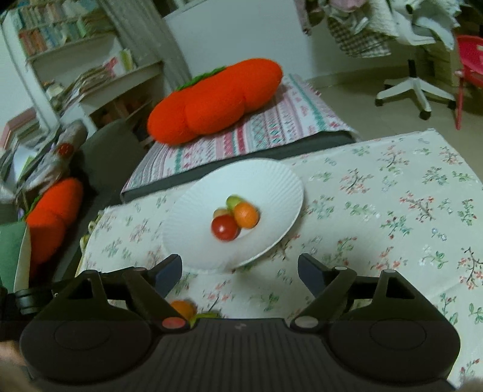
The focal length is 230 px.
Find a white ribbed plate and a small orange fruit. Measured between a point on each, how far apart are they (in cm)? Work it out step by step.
White ribbed plate: at (265, 183), depth ≈ 34.2 cm
Small orange fruit: at (245, 214), depth ≈ 29.7 cm
Gap across the image ≈ 5.6 cm
Depth gap = 34.2 − 29.7 = 4.5 cm
Straight-line distance = √(gap across the image² + depth gap²) = √(5.6² + 4.5²) = 7.2 cm
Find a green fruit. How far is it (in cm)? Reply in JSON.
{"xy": [232, 200], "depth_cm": 33.4}
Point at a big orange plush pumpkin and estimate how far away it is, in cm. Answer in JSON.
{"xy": [208, 106], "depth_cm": 40.4}
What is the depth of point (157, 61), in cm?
143.1
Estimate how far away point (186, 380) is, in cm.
3.5
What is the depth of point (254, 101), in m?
0.418
